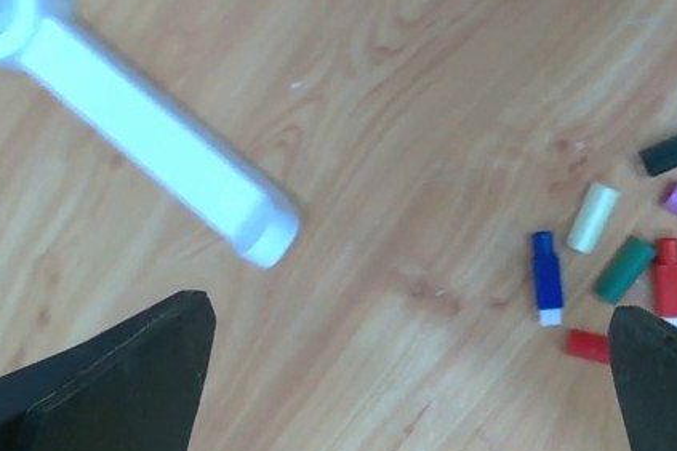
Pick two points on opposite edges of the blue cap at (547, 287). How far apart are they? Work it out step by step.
Actual size ≈ 4.2 cm
Edge pixels: (543, 230), (550, 324)
Apparent size = √((550 − 543)² + (324 − 230)²) = 94 px
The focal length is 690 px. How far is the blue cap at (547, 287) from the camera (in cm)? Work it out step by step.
Distance = focal length × actual size / apparent size = 690 × 4.2 / 94 = 30.8 cm
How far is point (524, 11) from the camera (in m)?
0.30
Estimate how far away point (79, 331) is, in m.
0.37
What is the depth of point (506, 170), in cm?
31.3
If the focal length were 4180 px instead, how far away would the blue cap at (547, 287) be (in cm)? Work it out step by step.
Distance = focal length × actual size / apparent size = 4180 × 4.2 / 94 = 186.8 cm
